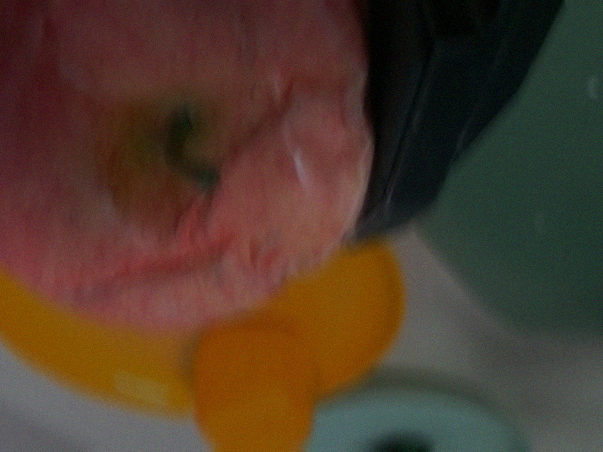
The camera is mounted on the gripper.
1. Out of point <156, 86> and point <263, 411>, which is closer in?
The nearer one is point <156, 86>.
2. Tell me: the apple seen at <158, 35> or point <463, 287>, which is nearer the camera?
The apple seen at <158, 35> sits closer.
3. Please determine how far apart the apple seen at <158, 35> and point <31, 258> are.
roughly 3.1 cm
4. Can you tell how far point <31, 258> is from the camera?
Estimated at 7.0 cm.
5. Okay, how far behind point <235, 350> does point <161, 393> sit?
by 5.2 cm
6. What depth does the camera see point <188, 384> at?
Estimated at 33.5 cm.
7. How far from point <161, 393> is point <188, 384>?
I get 1.8 cm.
